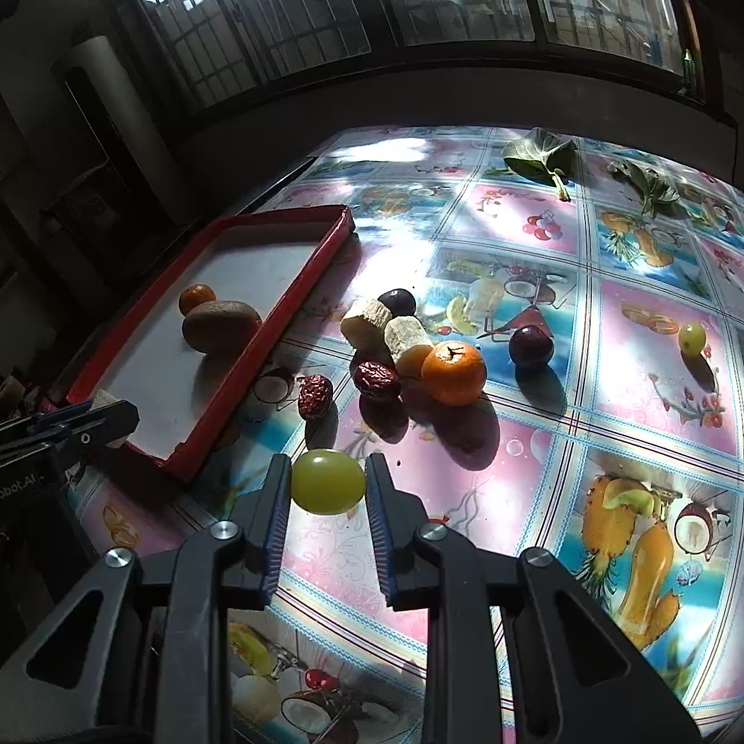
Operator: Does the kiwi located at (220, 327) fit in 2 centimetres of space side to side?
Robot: no
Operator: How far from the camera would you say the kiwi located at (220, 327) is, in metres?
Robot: Close to 0.246 metres.
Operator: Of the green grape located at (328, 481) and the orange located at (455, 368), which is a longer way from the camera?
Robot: the orange
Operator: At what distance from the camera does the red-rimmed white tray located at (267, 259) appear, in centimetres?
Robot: Somewhere near 35.3 centimetres.
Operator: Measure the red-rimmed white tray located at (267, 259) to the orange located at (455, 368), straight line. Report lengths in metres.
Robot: Around 0.252 metres.
